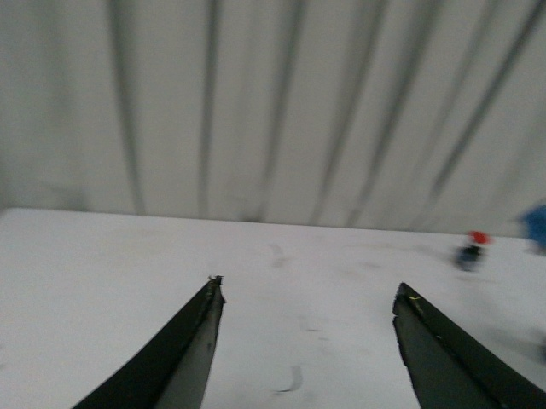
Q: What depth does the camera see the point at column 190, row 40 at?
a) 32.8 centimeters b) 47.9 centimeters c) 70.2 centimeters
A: b)
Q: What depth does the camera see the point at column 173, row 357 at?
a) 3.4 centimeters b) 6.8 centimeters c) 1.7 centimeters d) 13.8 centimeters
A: b)
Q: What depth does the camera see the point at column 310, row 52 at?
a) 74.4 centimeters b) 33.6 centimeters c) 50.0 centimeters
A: c)
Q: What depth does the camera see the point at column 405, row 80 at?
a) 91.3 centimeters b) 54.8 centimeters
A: b)
